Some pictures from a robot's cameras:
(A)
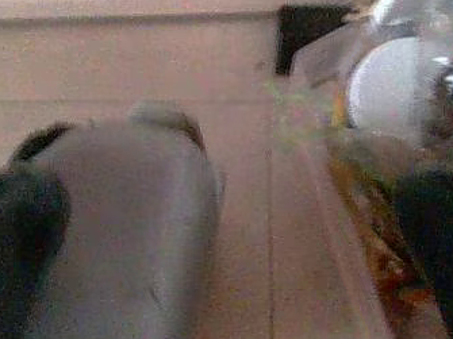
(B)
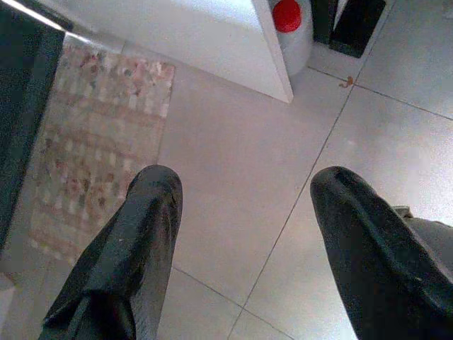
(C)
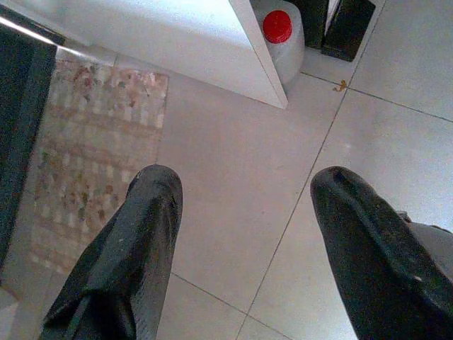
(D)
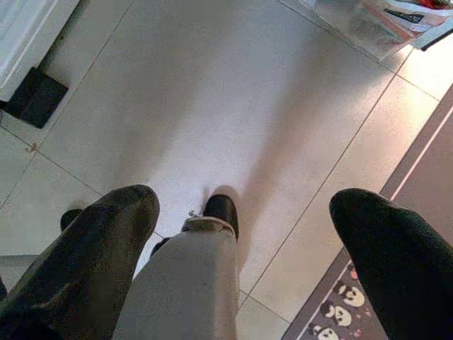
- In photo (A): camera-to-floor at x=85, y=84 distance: 519 millimetres
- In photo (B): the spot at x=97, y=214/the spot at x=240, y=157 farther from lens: the spot at x=97, y=214
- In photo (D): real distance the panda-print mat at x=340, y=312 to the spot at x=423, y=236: 657 millimetres
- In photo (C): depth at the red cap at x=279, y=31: 403 millimetres
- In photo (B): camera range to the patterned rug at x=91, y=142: 807 millimetres
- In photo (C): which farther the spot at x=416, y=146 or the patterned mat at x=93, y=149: the patterned mat at x=93, y=149
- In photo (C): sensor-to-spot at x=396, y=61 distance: 564 millimetres
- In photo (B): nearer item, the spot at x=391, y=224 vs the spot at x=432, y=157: the spot at x=391, y=224
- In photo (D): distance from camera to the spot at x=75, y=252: 61 millimetres
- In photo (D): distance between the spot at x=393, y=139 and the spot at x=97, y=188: 637 millimetres
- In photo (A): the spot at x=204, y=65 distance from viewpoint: 510 millimetres
